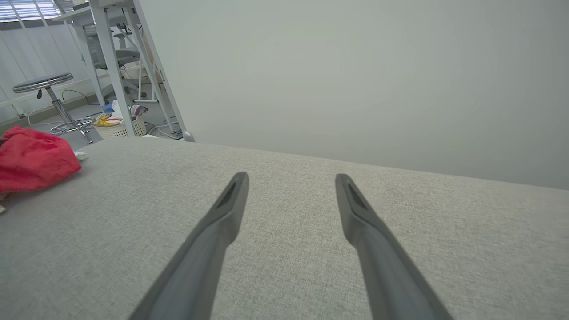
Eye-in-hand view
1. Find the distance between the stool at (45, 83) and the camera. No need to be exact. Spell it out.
One hundred twenty-four centimetres.
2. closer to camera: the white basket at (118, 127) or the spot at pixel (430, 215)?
The spot at pixel (430, 215).
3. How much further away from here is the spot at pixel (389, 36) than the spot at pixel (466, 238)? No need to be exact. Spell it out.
Twenty centimetres.
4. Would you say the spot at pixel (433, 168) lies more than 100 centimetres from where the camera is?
No.
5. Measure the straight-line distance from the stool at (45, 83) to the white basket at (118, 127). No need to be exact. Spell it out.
Fifty-three centimetres.
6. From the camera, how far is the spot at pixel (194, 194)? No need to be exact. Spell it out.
Twenty-seven centimetres.
